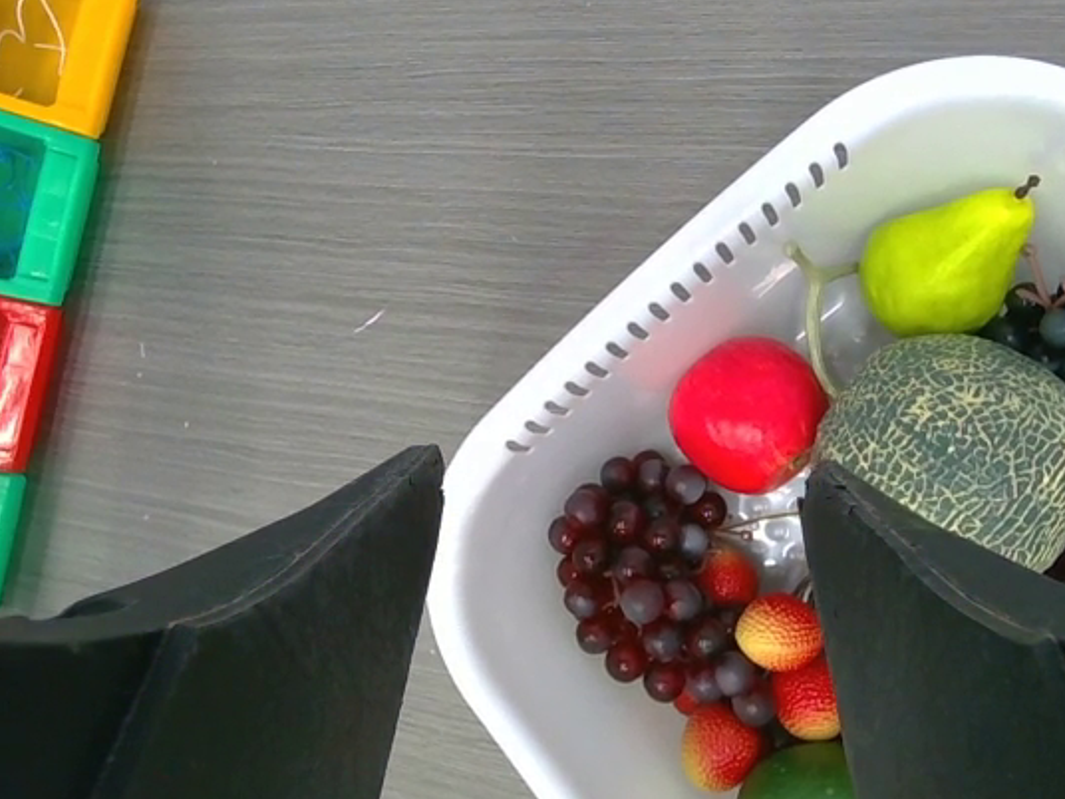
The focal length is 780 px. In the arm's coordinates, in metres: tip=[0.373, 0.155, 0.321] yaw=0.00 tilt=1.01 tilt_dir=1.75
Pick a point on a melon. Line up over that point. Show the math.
Melon: pixel (968, 432)
Going straight down, the gripper lands at: (754, 466)
Gap right in the image ~ 0.089 m
Gap up in the image ~ 0.014 m
Image right, in the arm's axes = (cos(yaw), sin(yaw)) = (cos(0.00), sin(0.00)) = (1.000, 0.000)
Image up, in the arm's axes = (-sin(yaw), cos(yaw)) = (0.000, 1.000)
Move = gap right * image right + gap up * image up = 0.089 * (1.000, 0.000) + 0.014 * (0.000, 1.000) = (0.089, 0.014) m
New position = tip + move = (0.373, 0.155) + (0.089, 0.014) = (0.462, 0.169) m
Length of the move = sqrt(0.089**2 + 0.014**2) = 0.090 m
Lined up already (within 0.02 m)? 0.090 >= 0.02, so no
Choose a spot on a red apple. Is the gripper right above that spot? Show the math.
Red apple: pixel (752, 402)
Going straight down, the gripper lands at: (754, 466)
Gap right in the image ~ 0.000 m
Gap up in the image ~ 0.030 m
Image right, in the arm's axes = (cos(yaw), sin(yaw)) = (cos(0.00), sin(0.00)) = (1.000, 0.000)
Image up, in the arm's axes = (-sin(yaw), cos(yaw)) = (0.000, 1.000)
Move = gap right * image right + gap up * image up = 0.000 * (1.000, 0.000) + 0.030 * (0.000, 1.000) = (0.000, 0.030) m
New position = tip + move = (0.373, 0.155) + (0.000, 0.030) = (0.373, 0.185) m
Length of the move = sqrt(0.000**2 + 0.030**2) = 0.030 m
Lined up (within 0.02 m)? 0.030 >= 0.02, so no
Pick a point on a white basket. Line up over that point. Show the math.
White basket: pixel (928, 134)
Going straight down, the gripper lands at: (754, 466)
Gap right in the image ~ 0.077 m
Gap up in the image ~ 0.132 m
Image right, in the arm's axes = (cos(yaw), sin(yaw)) = (cos(0.00), sin(0.00)) = (1.000, 0.000)
Image up, in the arm's axes = (-sin(yaw), cos(yaw)) = (0.000, 1.000)
Move = gap right * image right + gap up * image up = 0.077 * (1.000, 0.000) + 0.132 * (0.000, 1.000) = (0.077, 0.132) m
New position = tip + move = (0.373, 0.155) + (0.077, 0.132) = (0.450, 0.287) m
Length of the move = sqrt(0.077**2 + 0.132**2) = 0.153 m
Lined up already (within 0.02 m)? 0.153 >= 0.02, so no
